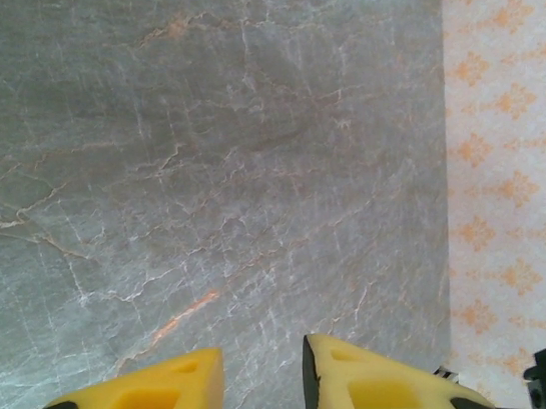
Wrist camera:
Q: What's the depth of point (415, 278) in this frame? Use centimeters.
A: approx. 53.9 centimeters
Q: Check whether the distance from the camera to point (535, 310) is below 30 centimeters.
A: no
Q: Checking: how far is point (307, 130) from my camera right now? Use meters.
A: approx. 0.345 meters
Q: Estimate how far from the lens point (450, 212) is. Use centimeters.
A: approx. 70.4 centimeters
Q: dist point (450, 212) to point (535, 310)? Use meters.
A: approx. 0.197 meters
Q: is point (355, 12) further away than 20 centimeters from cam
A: yes
